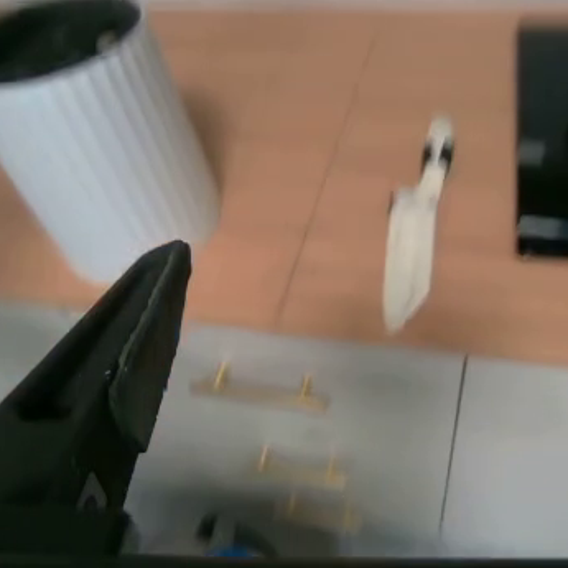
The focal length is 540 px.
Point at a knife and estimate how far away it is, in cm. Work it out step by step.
Position in the image: (412, 232)
Edges: (387, 220), (436, 228)
Size in pixels = √((436 - 387)² + (228 - 220)²) = 50 px
Physical size ≈ 4.2 cm
Depth = focal length × physical size / size in pixels = 540 × 4.2 / 50 = 45.4 cm
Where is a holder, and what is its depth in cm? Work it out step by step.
Position in the image: (79, 125)
Edges: (5, 171), (177, 92)
Size in pixels = √((177 - 5)² + (171 - 92)²) = 189 px
Physical size ≈ 14.0 cm
Depth = focal length × physical size / size in pixels = 540 × 14.0 / 189 = 40.0 cm
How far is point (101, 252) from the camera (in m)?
0.44
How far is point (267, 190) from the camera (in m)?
0.51
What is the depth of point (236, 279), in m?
0.45
